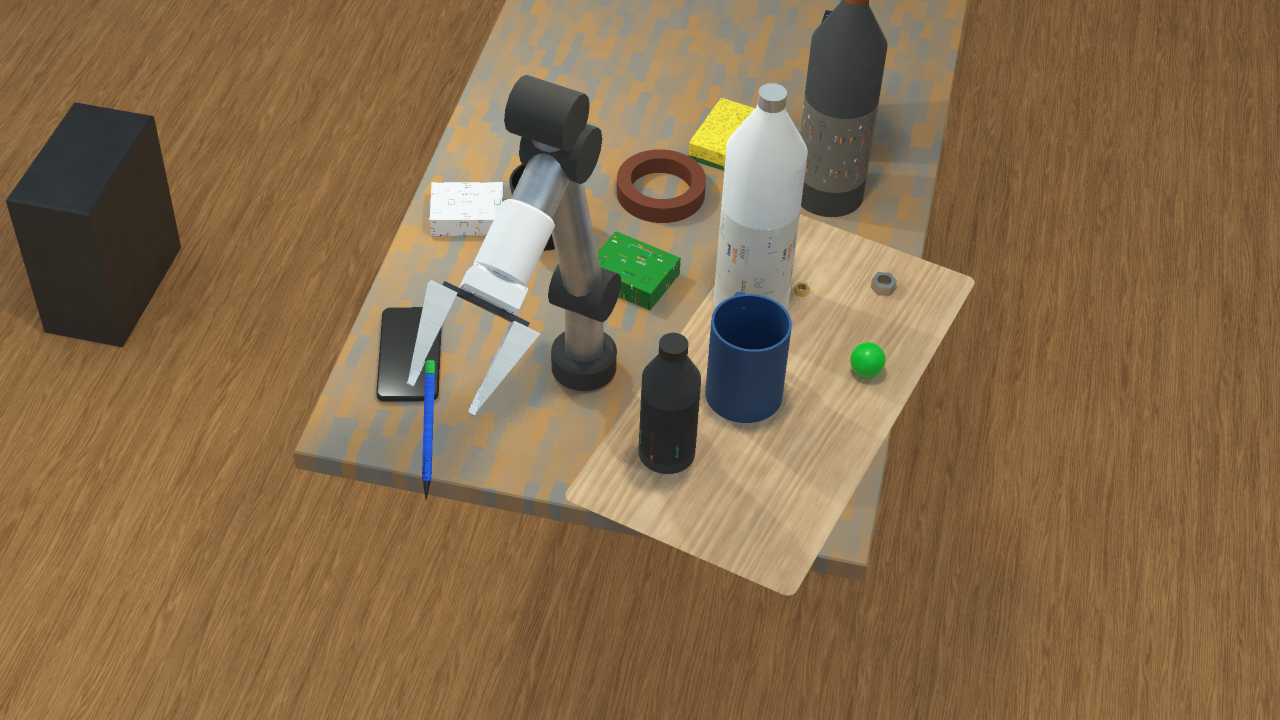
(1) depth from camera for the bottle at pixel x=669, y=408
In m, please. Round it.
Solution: ~1.9 meters
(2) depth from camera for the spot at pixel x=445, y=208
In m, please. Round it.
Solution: ~2.2 meters
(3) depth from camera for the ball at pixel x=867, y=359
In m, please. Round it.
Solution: ~2.1 meters
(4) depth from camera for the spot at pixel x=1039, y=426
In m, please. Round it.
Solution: ~3.1 meters
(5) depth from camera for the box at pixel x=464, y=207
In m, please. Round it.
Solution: ~2.2 meters
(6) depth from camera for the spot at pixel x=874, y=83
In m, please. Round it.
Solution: ~2.1 meters
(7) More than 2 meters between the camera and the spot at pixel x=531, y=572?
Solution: yes
